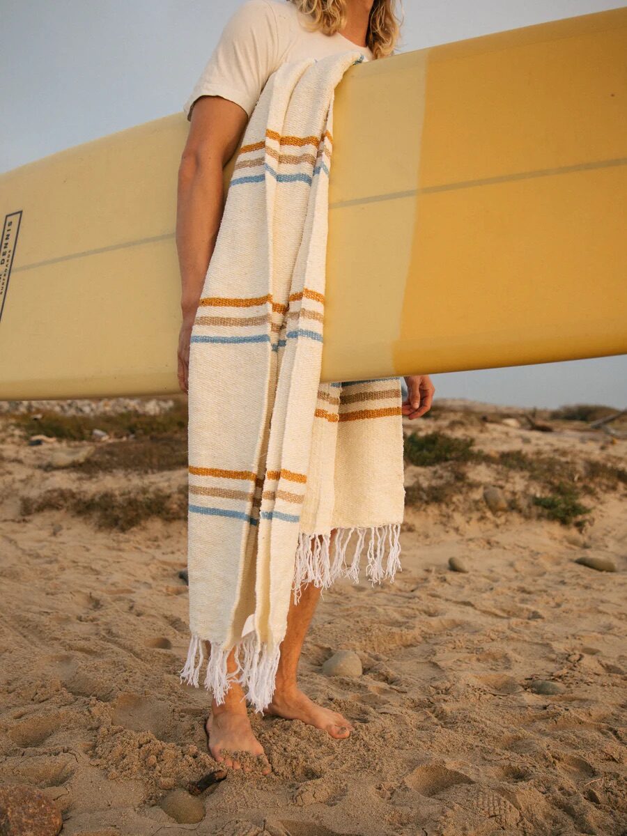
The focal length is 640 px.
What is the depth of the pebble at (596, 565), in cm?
421.1
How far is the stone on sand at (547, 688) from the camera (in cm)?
243.4
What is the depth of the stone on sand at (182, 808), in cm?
158.9
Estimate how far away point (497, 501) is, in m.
5.195
